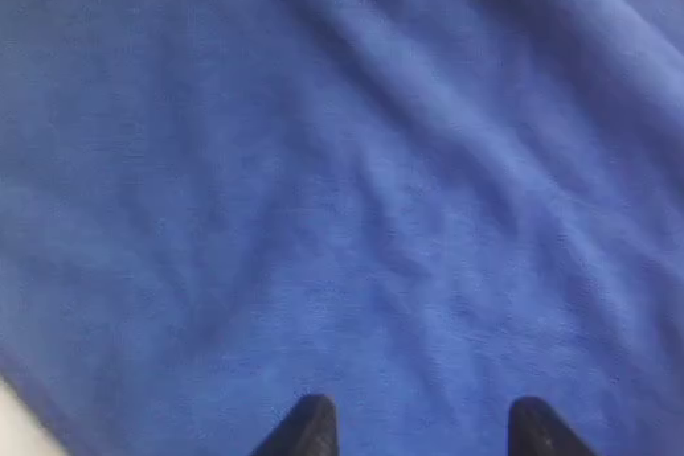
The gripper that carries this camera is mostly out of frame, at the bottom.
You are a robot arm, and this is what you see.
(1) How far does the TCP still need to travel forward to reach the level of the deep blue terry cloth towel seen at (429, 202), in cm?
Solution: 11.6 centimeters in the pointing direction.
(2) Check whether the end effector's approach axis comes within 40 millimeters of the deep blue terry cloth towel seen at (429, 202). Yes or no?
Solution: Yes.
